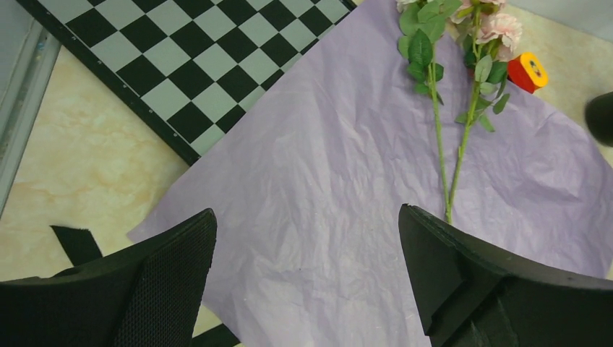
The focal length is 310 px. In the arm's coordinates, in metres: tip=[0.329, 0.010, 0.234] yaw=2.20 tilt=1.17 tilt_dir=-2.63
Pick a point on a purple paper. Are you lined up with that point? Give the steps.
Purple paper: pixel (305, 180)
Going straight down, the gripper lands at: (259, 243)
Error right in the picture: about 0.047 m
Error up in the picture: about 0.072 m
Picture right, in the arm's axes = (cos(yaw), sin(yaw)) = (cos(2.20), sin(2.20)) = (-0.589, 0.808)
Picture up, in the arm's axes = (-sin(yaw), cos(yaw)) = (-0.808, -0.589)
Move = error right * picture right + error up * picture up = 0.047 * (-0.589, 0.808) + 0.072 * (-0.808, -0.589) = (-0.086, -0.004) m
Target = tip + move = (0.329, 0.010) + (-0.086, -0.004) = (0.243, 0.006) m
Distance to move = sqrt((-0.086)^2 + (-0.004)^2) = 0.086 m
Lined up (within 0.02 m)? 0.086 >= 0.02, so no
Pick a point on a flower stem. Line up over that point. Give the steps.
Flower stem: pixel (433, 64)
Going straight down, the gripper lands at: (259, 243)
Error right in the picture: about 0.234 m
Error up in the picture: about 0.257 m
Picture right, in the arm's axes = (cos(yaw), sin(yaw)) = (cos(2.20), sin(2.20)) = (-0.589, 0.808)
Picture up, in the arm's axes = (-sin(yaw), cos(yaw)) = (-0.808, -0.589)
Move = error right * picture right + error up * picture up = 0.234 * (-0.589, 0.808) + 0.257 * (-0.808, -0.589) = (-0.345, 0.038) m
Target = tip + move = (0.329, 0.010) + (-0.345, 0.038) = (-0.016, 0.048) m
Distance to move = sqrt((-0.345)^2 + 0.038^2) = 0.347 m
Already lined up (within 0.02 m)? 0.347 >= 0.02, so no
